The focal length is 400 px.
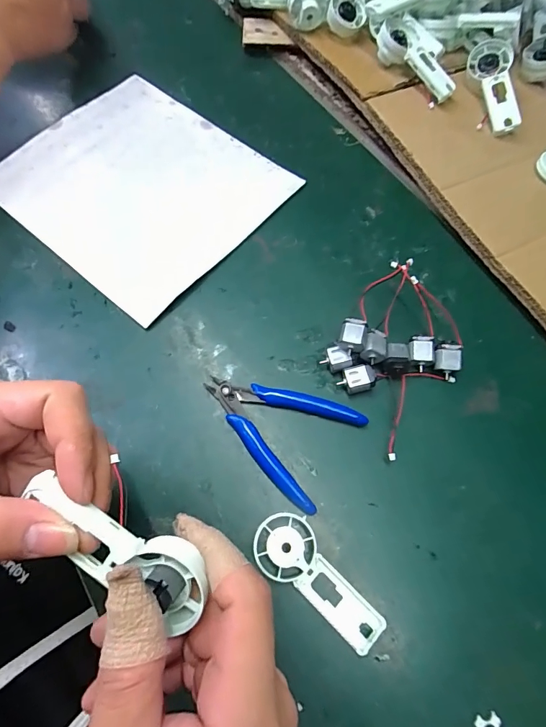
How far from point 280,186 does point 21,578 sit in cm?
42.7

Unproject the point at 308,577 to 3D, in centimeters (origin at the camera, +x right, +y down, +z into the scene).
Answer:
(2.3, 13.9, 26.2)

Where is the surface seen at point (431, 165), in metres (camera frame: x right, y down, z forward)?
(0.145, -0.182, 0.369)

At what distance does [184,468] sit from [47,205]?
0.30 metres

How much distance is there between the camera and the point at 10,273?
34.8 centimetres

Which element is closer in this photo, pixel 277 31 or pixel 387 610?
pixel 387 610

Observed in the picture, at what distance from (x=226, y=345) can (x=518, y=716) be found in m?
0.30

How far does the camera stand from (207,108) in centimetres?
43.0

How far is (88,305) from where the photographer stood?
33.7 centimetres

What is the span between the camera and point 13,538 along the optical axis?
16.4 cm

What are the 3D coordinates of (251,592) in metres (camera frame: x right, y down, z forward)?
(-0.009, 0.094, 0.165)

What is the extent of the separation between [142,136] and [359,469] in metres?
0.39

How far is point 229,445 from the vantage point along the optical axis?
296 millimetres

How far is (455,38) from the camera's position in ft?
1.36

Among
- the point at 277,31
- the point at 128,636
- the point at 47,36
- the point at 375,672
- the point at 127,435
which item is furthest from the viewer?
the point at 277,31

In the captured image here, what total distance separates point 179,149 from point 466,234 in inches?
11.45

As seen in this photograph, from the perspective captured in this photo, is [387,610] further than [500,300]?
No

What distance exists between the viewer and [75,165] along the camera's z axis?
1.304 feet

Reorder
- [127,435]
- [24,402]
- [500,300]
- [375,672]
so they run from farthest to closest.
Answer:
[500,300]
[127,435]
[375,672]
[24,402]

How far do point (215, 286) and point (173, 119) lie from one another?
0.688 feet

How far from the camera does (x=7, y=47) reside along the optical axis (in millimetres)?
370

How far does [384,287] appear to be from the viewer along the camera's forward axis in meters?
0.35

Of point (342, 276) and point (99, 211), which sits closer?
point (342, 276)
